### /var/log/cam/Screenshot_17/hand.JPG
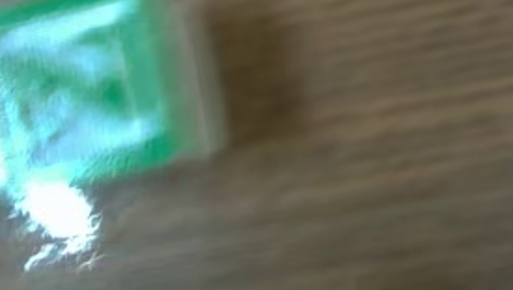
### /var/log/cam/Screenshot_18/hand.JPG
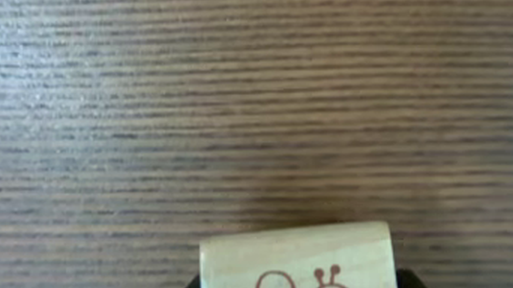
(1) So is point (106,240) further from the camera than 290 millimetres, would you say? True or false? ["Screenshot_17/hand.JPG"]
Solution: false
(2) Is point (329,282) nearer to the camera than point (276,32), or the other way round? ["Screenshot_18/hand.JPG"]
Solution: point (329,282)
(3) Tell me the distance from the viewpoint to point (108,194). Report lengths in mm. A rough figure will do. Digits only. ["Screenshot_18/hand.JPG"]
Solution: 110
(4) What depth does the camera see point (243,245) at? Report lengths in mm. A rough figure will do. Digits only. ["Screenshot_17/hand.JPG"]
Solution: 124
